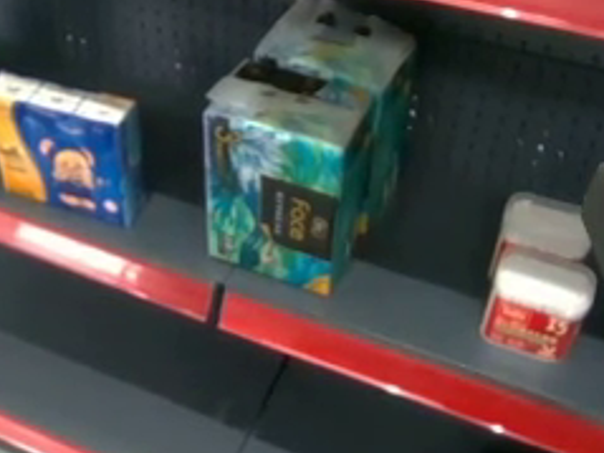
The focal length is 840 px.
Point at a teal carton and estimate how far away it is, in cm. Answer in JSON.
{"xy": [289, 160], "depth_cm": 70.2}
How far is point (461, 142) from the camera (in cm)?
88.0
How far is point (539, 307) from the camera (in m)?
0.707
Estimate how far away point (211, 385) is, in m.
1.129
